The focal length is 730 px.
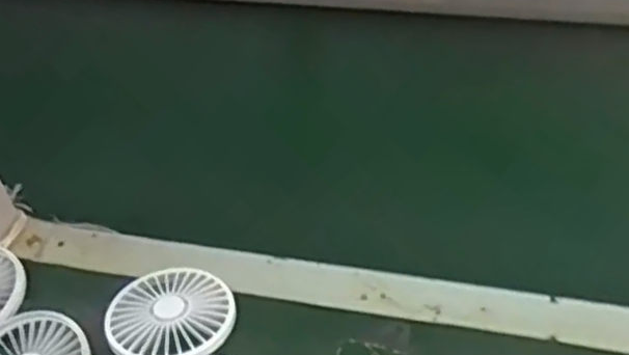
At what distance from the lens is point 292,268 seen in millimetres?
551

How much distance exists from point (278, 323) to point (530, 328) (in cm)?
17.4

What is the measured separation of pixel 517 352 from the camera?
482mm

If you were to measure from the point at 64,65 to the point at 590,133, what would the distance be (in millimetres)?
646

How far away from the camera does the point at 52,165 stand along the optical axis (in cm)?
99.1

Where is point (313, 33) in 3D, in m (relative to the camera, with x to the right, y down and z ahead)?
(-0.001, -0.168, 0.861)

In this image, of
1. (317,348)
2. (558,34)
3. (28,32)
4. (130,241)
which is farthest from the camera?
(28,32)

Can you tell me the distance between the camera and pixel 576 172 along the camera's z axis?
2.776 feet

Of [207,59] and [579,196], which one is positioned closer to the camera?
[579,196]

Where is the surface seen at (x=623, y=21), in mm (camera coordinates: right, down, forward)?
(316, -160, 754)

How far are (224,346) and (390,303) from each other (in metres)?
0.122

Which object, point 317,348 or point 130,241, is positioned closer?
point 317,348

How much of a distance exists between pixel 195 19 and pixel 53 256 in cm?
42.0

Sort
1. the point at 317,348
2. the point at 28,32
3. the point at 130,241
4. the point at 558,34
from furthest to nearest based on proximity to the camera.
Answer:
1. the point at 28,32
2. the point at 558,34
3. the point at 130,241
4. the point at 317,348

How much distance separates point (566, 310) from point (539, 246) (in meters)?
0.376

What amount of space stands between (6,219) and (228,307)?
20.7 centimetres

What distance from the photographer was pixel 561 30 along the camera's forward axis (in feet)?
2.623

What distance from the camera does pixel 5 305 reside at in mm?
519

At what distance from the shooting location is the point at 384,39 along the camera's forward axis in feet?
2.753

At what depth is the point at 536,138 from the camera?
827 mm

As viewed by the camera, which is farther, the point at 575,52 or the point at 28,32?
the point at 28,32

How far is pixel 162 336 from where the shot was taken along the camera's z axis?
0.482 m

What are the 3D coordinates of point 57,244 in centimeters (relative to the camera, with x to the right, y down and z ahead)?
(-20.6, 5.4, 58.2)
